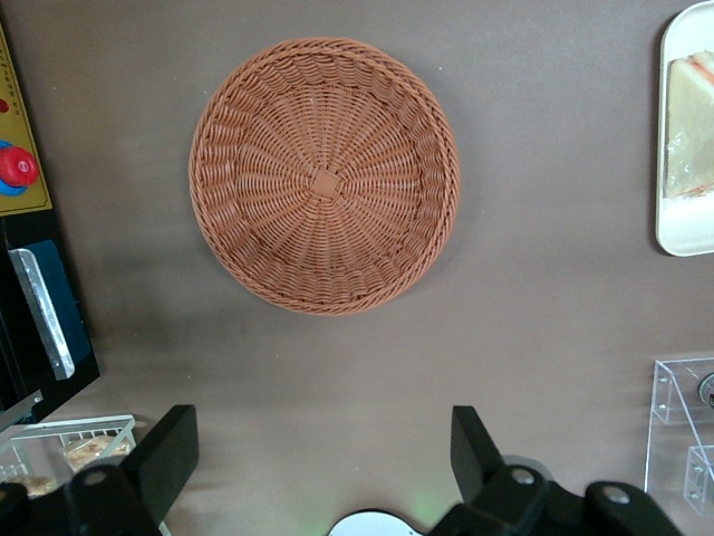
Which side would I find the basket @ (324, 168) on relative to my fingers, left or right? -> left
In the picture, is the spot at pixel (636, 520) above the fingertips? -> no
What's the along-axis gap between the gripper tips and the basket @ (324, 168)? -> approx. 35.7cm
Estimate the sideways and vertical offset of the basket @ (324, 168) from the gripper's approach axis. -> left: 2.7cm; up: 11.6cm
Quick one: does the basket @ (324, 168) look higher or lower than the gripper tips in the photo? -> higher
